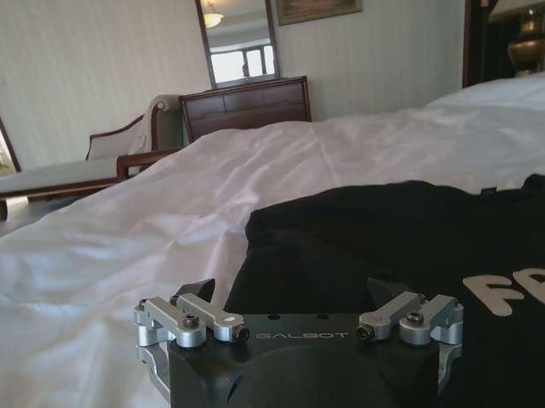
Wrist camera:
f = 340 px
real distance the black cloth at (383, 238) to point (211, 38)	340 cm
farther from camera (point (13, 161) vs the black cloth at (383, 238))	point (13, 161)
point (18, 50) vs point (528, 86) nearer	point (528, 86)
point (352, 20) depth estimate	315 cm
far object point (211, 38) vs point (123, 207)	point (211, 38)
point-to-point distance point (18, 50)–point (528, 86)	418 cm
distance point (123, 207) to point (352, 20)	332 cm
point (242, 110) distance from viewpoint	300 cm
